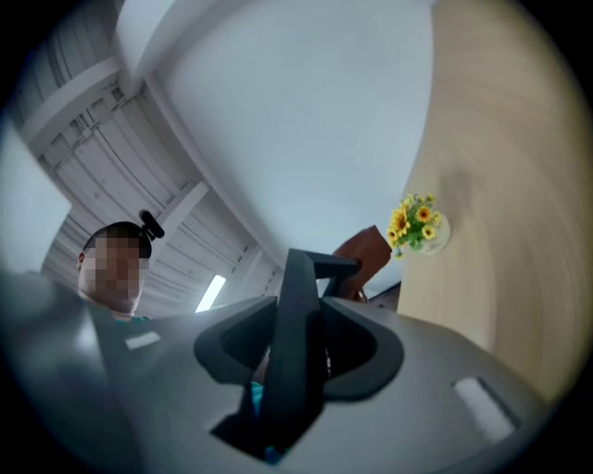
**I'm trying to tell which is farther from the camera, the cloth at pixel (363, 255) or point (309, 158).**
Point (309, 158).

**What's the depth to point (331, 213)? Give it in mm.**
1236 millimetres.

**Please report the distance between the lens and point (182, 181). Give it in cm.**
133.7 centimetres.

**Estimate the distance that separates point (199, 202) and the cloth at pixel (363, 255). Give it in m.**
2.072 metres.

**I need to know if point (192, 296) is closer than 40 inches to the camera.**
No.

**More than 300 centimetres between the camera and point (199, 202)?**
No.

